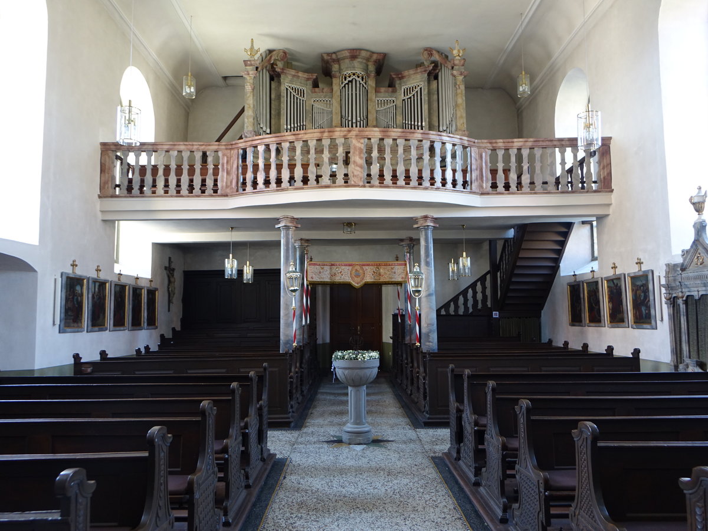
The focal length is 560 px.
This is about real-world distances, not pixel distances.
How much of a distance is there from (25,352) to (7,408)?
13.0 feet

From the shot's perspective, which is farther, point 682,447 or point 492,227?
point 492,227

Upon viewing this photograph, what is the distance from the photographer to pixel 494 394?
507cm

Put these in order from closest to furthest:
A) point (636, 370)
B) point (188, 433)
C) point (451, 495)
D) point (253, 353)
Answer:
point (188, 433)
point (451, 495)
point (636, 370)
point (253, 353)

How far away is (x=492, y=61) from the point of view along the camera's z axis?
1509cm

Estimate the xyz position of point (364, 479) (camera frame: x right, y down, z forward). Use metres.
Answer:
(0.11, 2.35, 6.12)

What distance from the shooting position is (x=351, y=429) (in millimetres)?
7820

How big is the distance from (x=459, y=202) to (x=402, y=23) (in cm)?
556

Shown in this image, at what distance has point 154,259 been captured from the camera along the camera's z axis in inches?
550

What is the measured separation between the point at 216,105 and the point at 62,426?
14009 mm

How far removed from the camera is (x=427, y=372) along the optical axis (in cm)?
925

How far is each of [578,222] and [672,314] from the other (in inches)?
195

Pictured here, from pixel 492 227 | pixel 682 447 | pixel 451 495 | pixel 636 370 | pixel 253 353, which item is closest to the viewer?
pixel 682 447

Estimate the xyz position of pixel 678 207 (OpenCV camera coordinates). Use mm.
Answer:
(4927, -882, 8492)

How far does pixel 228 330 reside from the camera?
15.6m

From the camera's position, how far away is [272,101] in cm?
1467

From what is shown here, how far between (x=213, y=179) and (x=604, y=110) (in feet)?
25.5

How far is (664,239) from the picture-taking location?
8.66 m

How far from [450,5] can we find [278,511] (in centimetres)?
1129

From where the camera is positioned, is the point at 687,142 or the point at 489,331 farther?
the point at 489,331

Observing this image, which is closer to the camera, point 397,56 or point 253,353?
point 253,353

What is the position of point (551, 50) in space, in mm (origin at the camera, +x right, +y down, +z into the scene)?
(4674, -5078, 13219)

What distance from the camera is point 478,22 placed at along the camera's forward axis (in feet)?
43.1
